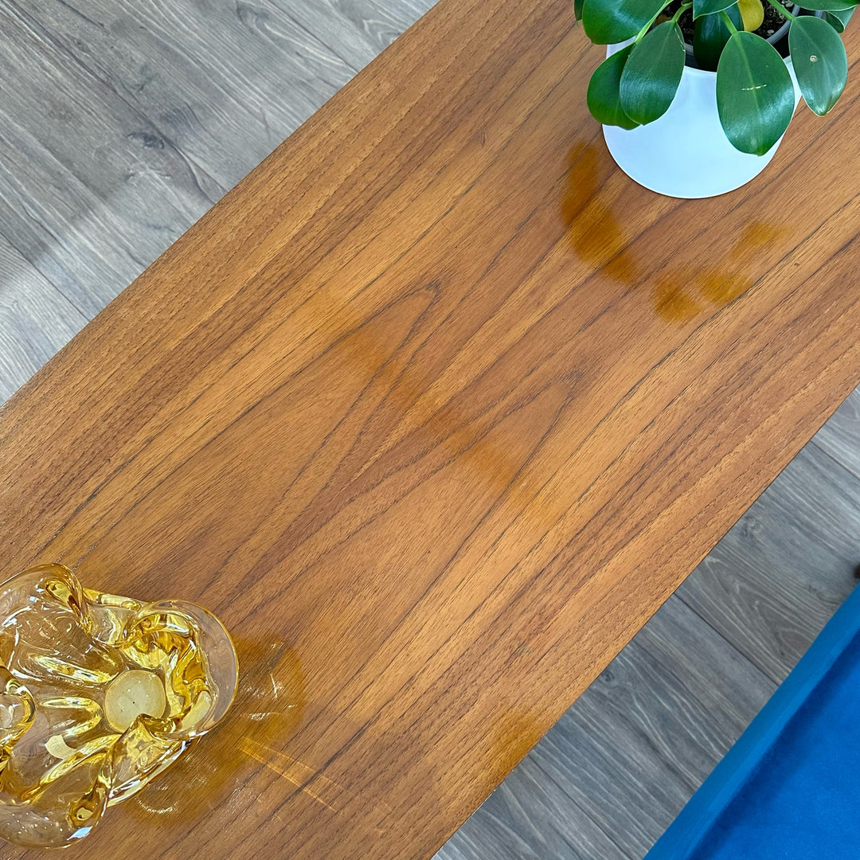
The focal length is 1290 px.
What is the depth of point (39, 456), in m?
0.89
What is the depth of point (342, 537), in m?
0.87
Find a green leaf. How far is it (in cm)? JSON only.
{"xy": [753, 94], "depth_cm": 77.1}
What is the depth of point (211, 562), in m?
0.88
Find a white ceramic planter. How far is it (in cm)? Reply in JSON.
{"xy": [687, 143], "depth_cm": 86.4}
